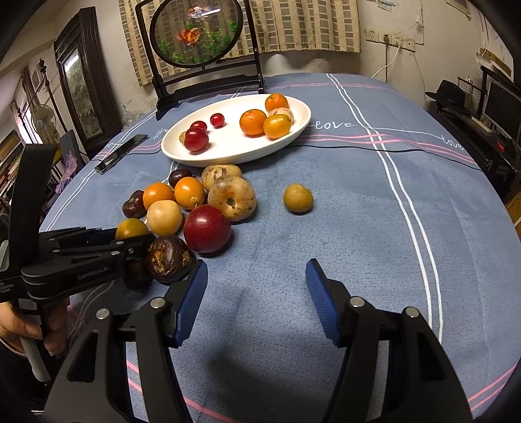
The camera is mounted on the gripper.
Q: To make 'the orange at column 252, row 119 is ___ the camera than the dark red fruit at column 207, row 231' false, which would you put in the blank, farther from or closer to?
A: closer to
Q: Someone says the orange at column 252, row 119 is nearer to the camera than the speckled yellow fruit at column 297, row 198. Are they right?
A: no
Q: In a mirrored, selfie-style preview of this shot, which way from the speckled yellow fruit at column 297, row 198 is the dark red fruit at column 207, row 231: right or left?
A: right
